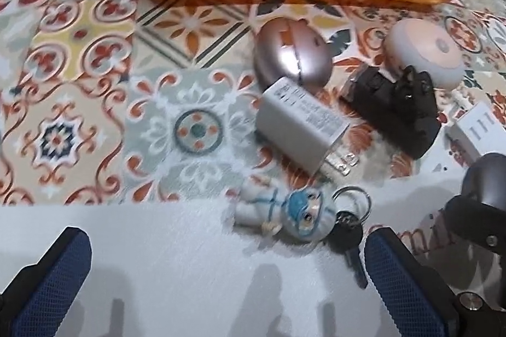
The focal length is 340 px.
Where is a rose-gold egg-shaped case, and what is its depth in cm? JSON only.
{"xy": [289, 54], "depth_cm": 20.0}
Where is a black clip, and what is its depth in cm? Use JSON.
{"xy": [393, 98], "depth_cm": 19.3}
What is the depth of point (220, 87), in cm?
22.1
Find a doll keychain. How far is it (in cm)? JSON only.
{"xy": [291, 210], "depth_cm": 15.6}
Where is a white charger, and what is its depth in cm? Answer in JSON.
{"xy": [302, 125], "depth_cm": 16.8}
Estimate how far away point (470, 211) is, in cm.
12.1
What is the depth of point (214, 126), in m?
0.205
